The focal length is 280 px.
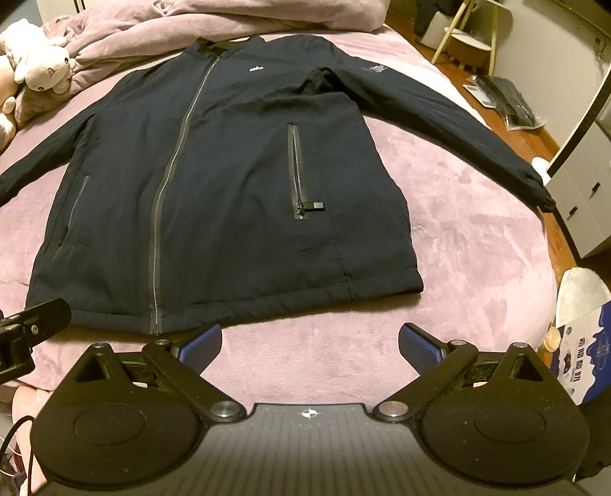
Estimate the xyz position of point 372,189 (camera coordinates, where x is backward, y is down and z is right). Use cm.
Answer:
(-39.4, -10.0, 9.1)

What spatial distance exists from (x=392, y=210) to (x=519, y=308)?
0.270 m

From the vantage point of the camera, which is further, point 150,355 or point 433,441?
point 150,355

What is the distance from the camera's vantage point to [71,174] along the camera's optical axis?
0.370 meters

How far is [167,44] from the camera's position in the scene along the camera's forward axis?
1.917 ft

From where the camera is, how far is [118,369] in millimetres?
64

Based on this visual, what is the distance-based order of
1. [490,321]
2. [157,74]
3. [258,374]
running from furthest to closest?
[157,74]
[490,321]
[258,374]

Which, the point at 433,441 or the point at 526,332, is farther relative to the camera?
the point at 526,332

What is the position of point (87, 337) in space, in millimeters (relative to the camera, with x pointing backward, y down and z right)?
(-293, 110, -310)

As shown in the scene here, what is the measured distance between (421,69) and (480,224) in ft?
1.388

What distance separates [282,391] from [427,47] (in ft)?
8.691

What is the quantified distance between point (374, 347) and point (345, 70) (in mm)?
516

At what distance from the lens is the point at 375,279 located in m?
0.355

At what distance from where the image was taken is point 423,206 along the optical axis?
41.8 cm

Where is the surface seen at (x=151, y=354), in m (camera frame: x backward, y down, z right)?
(-0.076, 0.031, -0.050)

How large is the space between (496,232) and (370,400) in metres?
0.349

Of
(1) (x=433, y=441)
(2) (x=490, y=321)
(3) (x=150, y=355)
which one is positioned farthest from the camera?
(2) (x=490, y=321)

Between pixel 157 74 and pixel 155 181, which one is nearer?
pixel 155 181

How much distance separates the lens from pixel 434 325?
1.136 feet

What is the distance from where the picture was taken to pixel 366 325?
34.2 centimetres

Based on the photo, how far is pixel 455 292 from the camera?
1.209ft

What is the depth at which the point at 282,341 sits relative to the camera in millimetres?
328

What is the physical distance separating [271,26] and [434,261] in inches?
31.09
